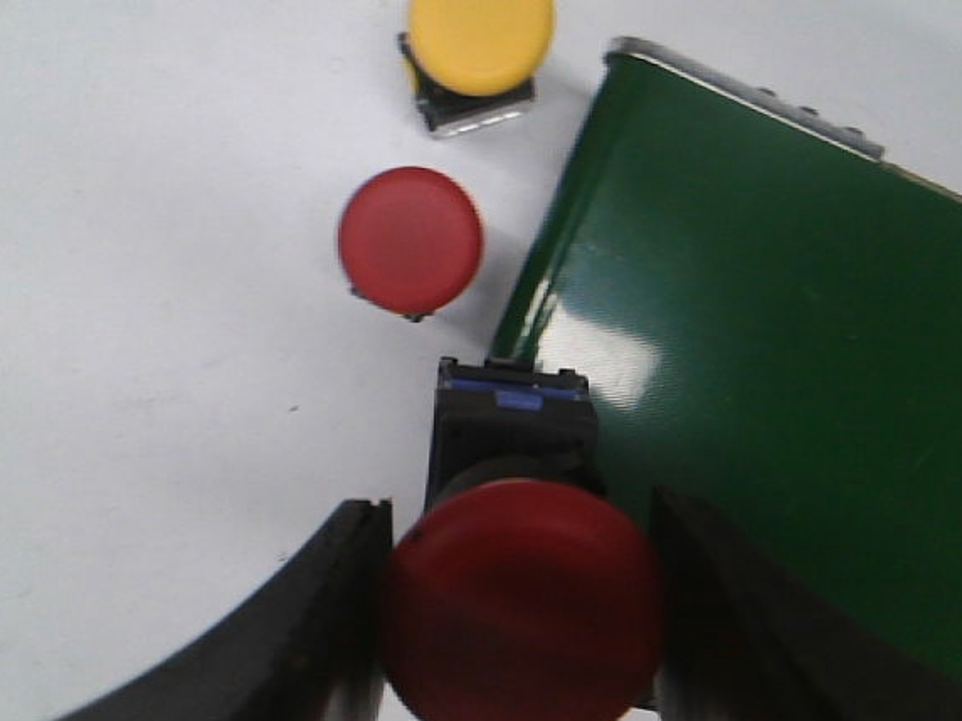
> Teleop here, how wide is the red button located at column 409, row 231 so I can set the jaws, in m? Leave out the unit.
0.037
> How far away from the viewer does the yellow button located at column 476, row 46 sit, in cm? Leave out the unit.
21.3
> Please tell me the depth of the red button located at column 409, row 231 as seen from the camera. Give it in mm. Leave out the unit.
214
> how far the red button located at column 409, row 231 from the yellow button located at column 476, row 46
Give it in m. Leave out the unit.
0.050
